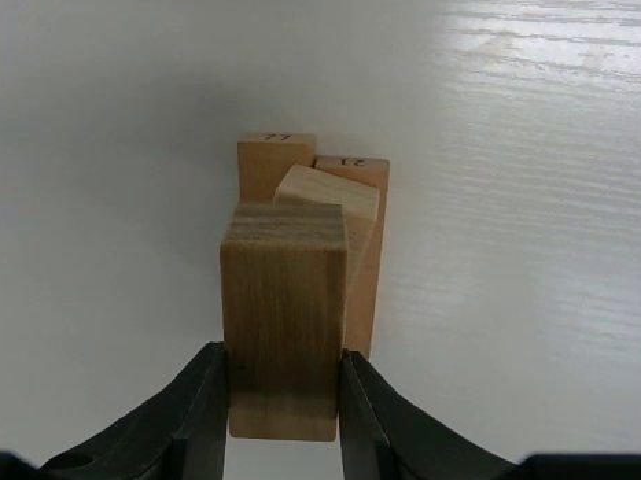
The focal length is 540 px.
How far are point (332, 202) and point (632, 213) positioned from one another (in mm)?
104

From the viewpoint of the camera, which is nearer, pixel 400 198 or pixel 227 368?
pixel 227 368

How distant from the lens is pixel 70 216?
0.21m

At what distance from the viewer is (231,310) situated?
0.420ft

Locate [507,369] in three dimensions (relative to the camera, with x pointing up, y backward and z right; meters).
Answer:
(-0.051, -0.214, 0.074)

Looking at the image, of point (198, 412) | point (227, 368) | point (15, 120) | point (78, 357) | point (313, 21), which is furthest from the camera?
point (78, 357)

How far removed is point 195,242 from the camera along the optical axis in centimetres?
21.1

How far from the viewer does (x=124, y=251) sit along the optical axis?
216mm

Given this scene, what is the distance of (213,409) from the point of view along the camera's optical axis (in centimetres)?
10.7

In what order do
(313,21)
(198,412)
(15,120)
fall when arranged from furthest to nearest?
(15,120), (313,21), (198,412)

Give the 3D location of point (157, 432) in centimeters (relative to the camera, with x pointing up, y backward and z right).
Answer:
(-3.1, -8.2, -2.6)

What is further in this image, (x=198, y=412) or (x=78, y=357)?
(x=78, y=357)

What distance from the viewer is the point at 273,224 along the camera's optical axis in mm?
133

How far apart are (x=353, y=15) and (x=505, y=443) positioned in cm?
18.0

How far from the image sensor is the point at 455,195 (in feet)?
0.63

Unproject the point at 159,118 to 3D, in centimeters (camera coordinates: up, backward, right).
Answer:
(4.3, -19.4, -5.8)

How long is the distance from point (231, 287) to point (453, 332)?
0.11 metres

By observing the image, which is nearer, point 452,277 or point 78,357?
point 452,277

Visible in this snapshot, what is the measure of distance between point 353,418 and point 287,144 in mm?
100

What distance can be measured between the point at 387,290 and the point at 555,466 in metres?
0.17

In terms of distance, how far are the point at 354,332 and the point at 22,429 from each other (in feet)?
0.62

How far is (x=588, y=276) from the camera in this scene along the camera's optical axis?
196 millimetres

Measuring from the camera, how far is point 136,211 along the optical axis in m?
0.21
